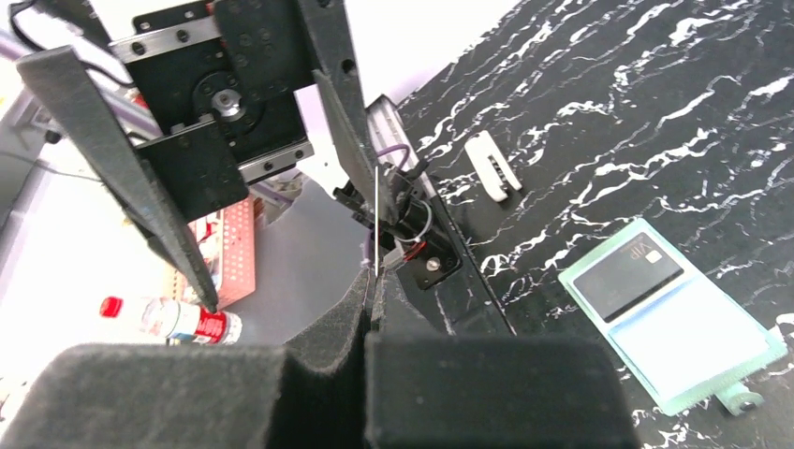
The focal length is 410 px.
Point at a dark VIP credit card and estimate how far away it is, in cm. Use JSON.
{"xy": [629, 275], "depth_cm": 39.7}
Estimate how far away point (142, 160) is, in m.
0.18
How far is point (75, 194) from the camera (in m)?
2.15
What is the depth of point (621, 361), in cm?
38.1
